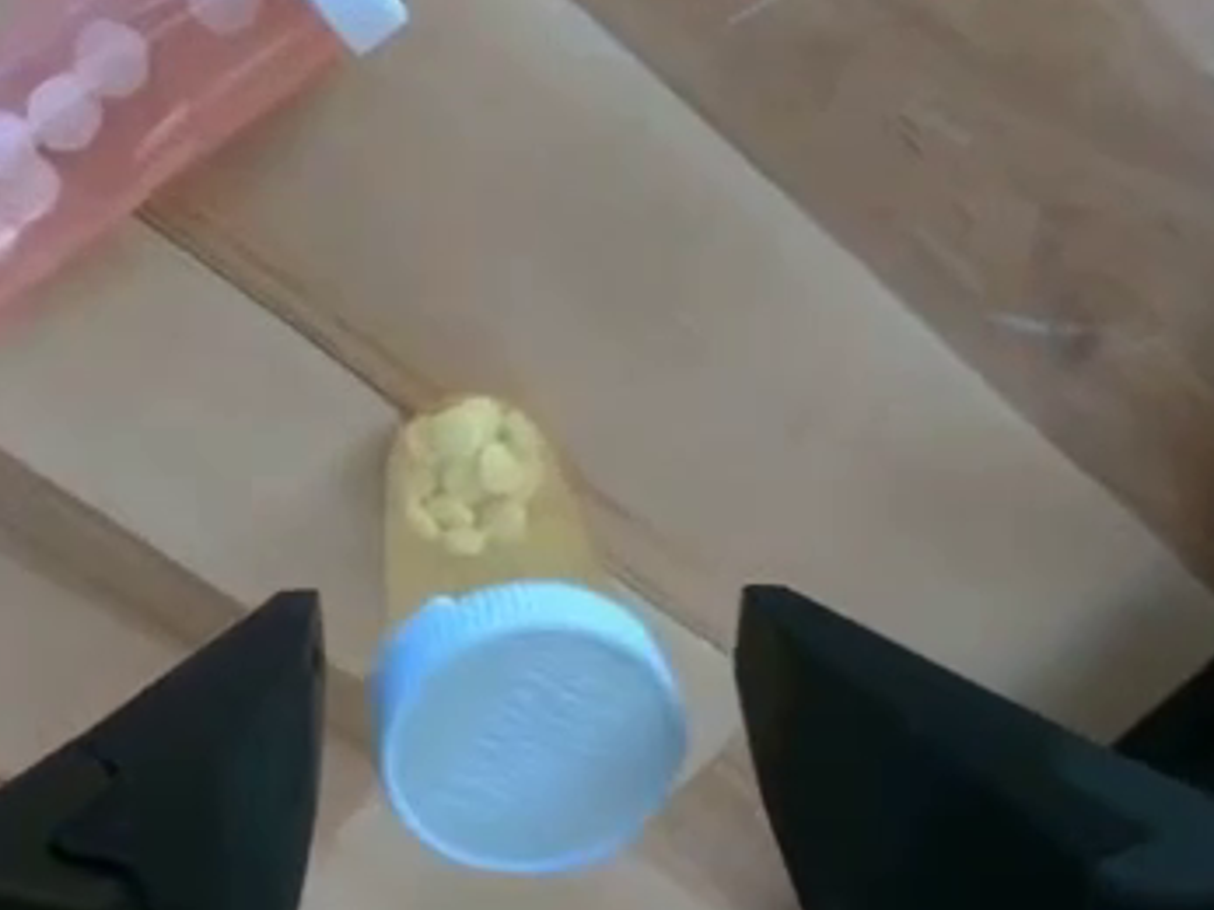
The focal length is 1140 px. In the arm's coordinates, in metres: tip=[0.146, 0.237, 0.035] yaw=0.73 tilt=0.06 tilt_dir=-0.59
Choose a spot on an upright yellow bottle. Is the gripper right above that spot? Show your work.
Upright yellow bottle: pixel (502, 642)
Spot straight below the gripper: (552, 633)
Offset right in the image ≈ -0.006 m
Offset up in the image ≈ 0.007 m
Image right, in the arm's axes = (cos(yaw), sin(yaw)) = (cos(0.73), sin(0.73)) = (0.745, 0.667)
Image up, in the arm's axes = (-sin(yaw), cos(yaw)) = (-0.667, 0.745)
Move = offset right × image right + offset up × image up = -0.006 × (0.745, 0.667) + 0.007 × (-0.667, 0.745) = (-0.009, 0.001) m
Goal = tip + move = (0.146, 0.237) + (-0.009, 0.001) = (0.137, 0.238) m
Length of the move = √((-0.009)² + 0.001²) = 0.009 m
Lined up (within 0.02 m)? 0.009 < 0.02, so yes
